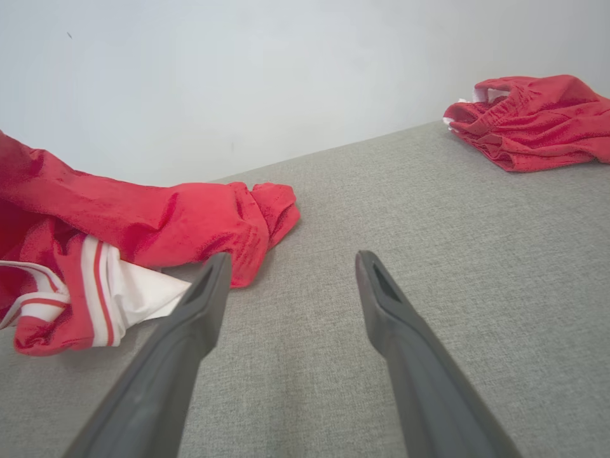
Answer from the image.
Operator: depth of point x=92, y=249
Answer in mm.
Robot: Approximately 214 millimetres
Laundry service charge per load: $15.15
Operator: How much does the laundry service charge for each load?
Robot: $15.15
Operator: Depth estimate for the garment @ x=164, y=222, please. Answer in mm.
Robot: Approximately 253 millimetres
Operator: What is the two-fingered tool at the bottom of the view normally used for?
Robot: Grasping and picking things up
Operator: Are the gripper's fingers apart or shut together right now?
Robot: Open, with the fingers apart
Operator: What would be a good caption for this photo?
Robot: A gripper reaches over a grey surface where crumpled cloth items lie to the left and at the upper right.
